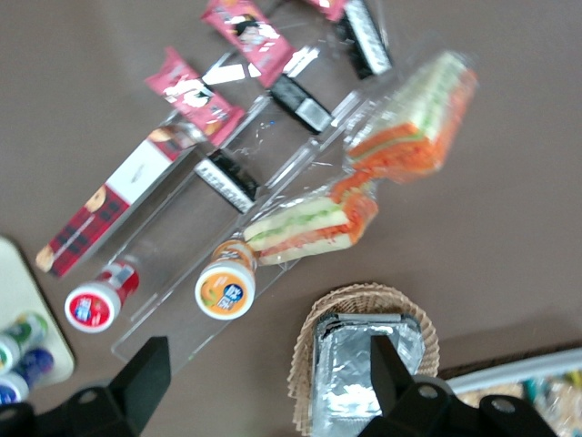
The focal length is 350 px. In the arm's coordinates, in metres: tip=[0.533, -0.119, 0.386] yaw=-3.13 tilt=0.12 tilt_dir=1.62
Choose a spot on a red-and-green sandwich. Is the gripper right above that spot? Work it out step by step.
Red-and-green sandwich: pixel (305, 228)
Spot straight below the gripper: (284, 227)
Offset right in the image ≈ 0.019 m
Offset up in the image ≈ 0.004 m
Image right, in the arm's axes = (cos(yaw), sin(yaw)) = (cos(-3.13), sin(-3.13)) = (-1.000, -0.012)
Image up, in the arm's axes = (-sin(yaw), cos(yaw)) = (0.012, -1.000)
Move = offset right * image right + offset up * image up = 0.019 * (-1.000, -0.012) + 0.004 * (0.012, -1.000) = (-0.019, -0.004) m
Goal = tip + move = (0.533, -0.119) + (-0.019, -0.004) = (0.514, -0.123) m
Distance to move = sqrt((-0.019)^2 + (-0.004)^2) = 0.019 m
Lined up (within 0.02 m)? 0.019 < 0.02, so yes
